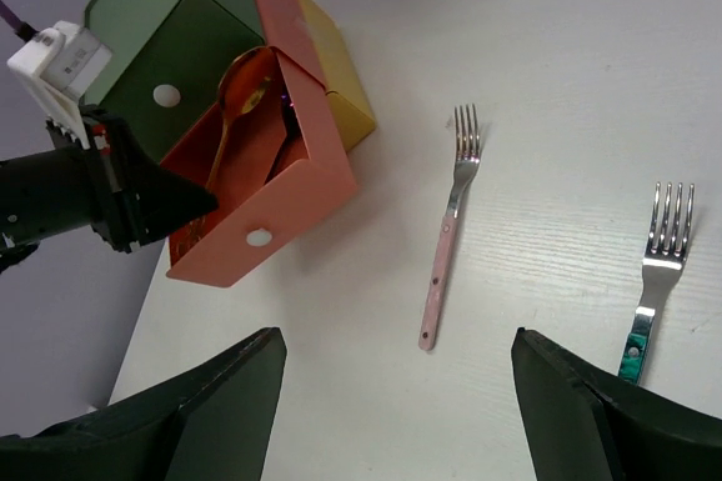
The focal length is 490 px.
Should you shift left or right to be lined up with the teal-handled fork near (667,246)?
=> right
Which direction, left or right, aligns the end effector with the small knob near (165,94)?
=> left
